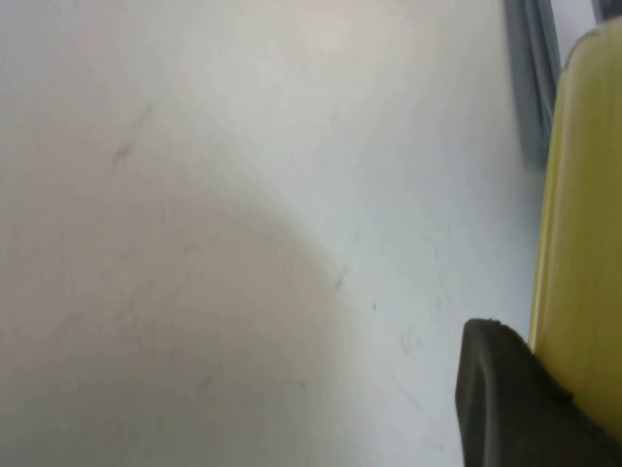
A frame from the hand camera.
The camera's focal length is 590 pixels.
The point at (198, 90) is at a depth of 23.9 centimetres.
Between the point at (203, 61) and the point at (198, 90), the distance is 1.3 centimetres.
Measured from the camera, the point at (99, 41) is 21.8 centimetres away.
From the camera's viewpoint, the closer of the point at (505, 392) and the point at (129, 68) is the point at (505, 392).
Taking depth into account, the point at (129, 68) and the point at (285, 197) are 7.9 centimetres apart.
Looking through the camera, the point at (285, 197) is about 25.2 centimetres away.
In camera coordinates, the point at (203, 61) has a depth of 24.2 centimetres.
